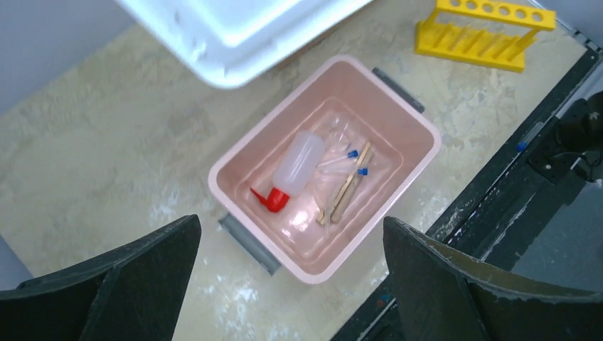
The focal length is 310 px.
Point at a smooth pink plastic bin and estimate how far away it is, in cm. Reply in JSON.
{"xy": [342, 88], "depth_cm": 53.1}
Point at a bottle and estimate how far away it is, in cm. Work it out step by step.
Pixel: (304, 153)
Edges: (263, 205), (320, 137)
Span in pixels = √((320 − 263)² + (205 − 137)²) = 89 px
Real span ≈ 15.1 cm
Depth = focal length × real span / span in pixels = 310 × 15.1 / 89 = 52.6 cm
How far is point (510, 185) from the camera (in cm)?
58.3
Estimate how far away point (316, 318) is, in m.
0.51
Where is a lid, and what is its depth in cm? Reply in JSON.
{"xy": [231, 37], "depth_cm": 27.5}
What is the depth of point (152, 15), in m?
0.26
